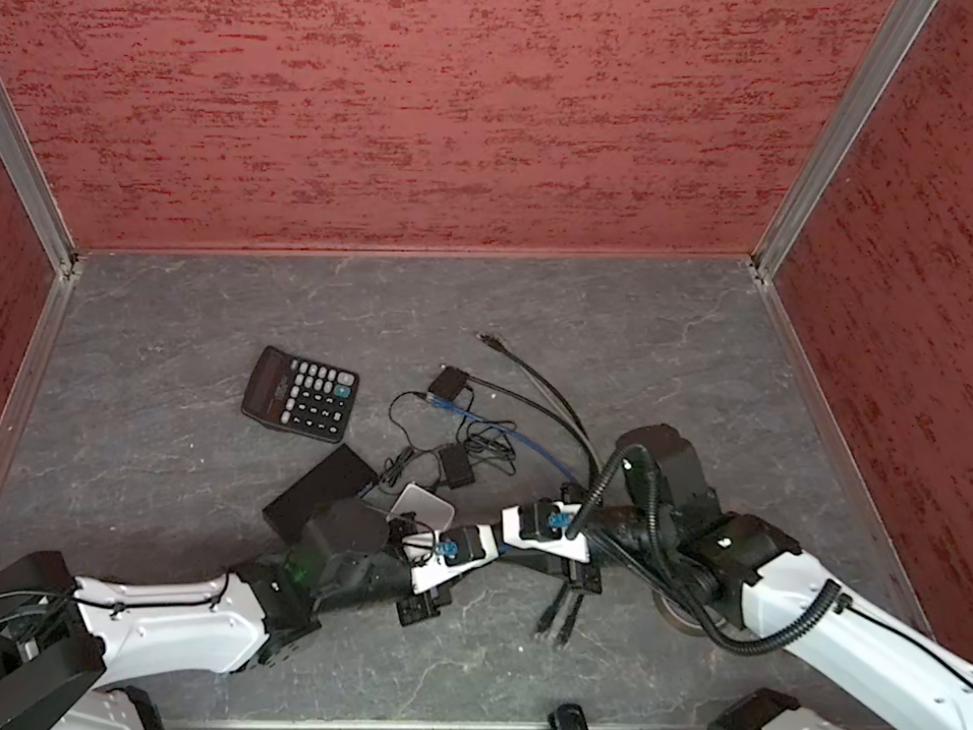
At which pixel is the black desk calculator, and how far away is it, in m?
(287, 392), 1.036 m
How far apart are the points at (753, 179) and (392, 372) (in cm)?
64.7
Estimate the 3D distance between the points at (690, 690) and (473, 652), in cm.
24.0
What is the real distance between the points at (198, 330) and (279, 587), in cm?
56.1
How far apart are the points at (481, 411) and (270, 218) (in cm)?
47.8
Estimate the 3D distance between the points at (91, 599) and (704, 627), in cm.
45.0
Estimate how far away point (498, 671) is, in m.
0.83
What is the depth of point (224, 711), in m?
0.80
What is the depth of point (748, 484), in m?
0.98
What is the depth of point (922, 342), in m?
0.93
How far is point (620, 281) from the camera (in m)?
1.22
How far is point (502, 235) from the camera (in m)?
1.26
